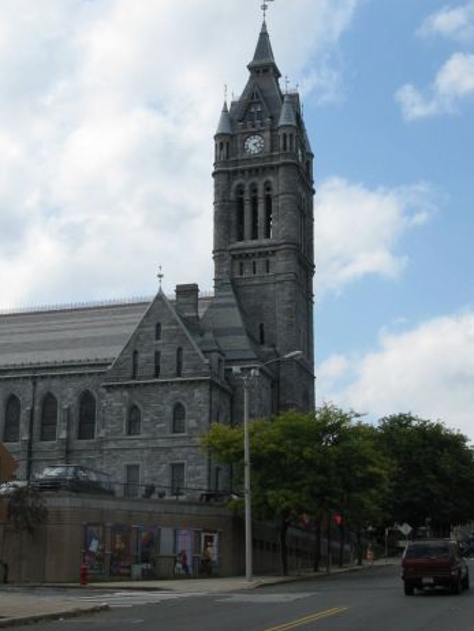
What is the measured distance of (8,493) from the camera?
37.3 metres

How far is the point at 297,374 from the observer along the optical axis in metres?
72.8

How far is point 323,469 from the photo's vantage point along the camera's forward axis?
4720cm

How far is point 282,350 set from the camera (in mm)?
74291

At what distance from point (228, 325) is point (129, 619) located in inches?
1957

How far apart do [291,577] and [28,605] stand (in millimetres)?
21078

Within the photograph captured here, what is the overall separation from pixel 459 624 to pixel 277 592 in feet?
44.9

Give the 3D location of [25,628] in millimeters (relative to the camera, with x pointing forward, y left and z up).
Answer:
(20326, 4336, -6425)

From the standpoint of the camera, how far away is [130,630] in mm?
19402

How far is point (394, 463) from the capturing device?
6725 centimetres

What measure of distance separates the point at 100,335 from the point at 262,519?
26394 mm

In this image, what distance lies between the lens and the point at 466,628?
1893 centimetres

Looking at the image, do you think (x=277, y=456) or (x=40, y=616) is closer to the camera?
(x=40, y=616)

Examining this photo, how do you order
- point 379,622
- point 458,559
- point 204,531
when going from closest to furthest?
point 379,622 < point 458,559 < point 204,531

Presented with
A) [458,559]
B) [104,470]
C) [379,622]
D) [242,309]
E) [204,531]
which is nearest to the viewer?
[379,622]

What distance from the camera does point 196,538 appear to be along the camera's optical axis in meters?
46.4

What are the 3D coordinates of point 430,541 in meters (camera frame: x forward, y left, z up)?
(28.92, -5.73, -6.68)

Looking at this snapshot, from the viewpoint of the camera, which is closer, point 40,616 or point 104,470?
point 40,616

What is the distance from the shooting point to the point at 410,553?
94.2 feet

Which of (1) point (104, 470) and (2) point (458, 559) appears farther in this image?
(1) point (104, 470)

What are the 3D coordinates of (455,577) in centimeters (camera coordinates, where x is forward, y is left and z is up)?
(2859, -638, -764)

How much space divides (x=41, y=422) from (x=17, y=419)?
219 cm

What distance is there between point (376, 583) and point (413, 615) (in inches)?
574
